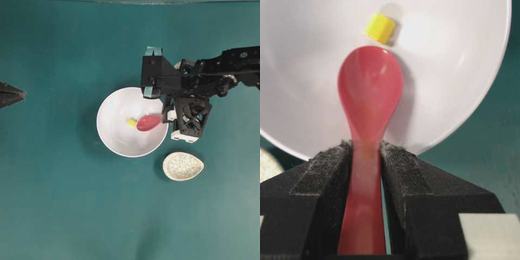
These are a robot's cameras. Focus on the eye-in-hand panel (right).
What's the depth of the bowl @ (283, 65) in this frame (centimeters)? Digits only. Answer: 20.4
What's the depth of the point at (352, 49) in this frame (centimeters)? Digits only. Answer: 21.5
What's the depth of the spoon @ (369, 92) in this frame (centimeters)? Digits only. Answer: 19.1
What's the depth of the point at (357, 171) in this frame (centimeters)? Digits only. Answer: 15.7
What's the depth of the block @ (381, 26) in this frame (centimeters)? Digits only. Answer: 20.0
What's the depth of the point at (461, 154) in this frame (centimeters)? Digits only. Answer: 23.6
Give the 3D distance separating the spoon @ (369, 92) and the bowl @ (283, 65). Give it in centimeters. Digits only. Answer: 5.5
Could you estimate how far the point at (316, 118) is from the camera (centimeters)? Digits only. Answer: 20.0
